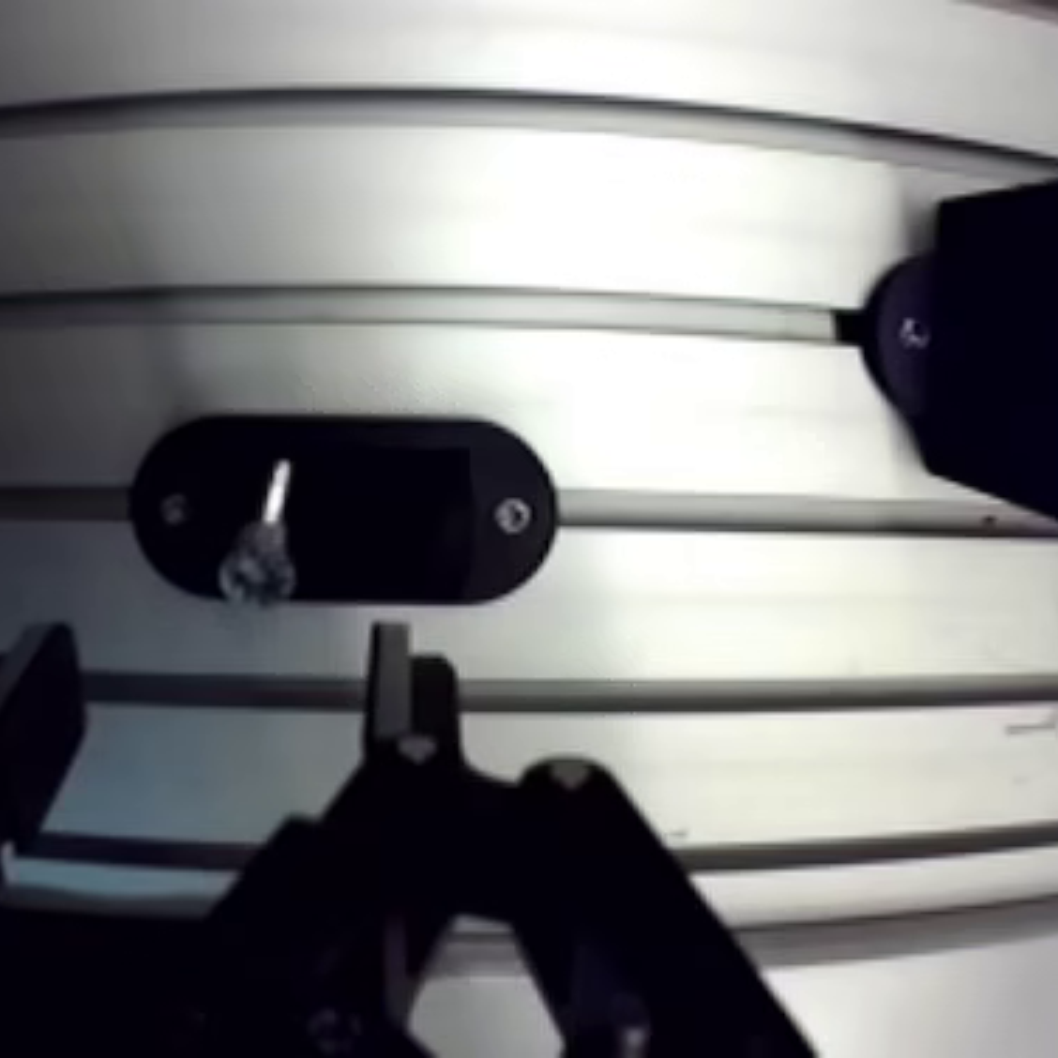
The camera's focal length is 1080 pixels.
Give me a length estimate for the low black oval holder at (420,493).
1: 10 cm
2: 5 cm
1
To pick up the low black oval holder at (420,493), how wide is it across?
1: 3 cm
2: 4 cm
2
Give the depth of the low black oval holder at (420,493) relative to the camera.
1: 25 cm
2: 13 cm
1
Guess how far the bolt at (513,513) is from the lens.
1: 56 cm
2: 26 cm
2
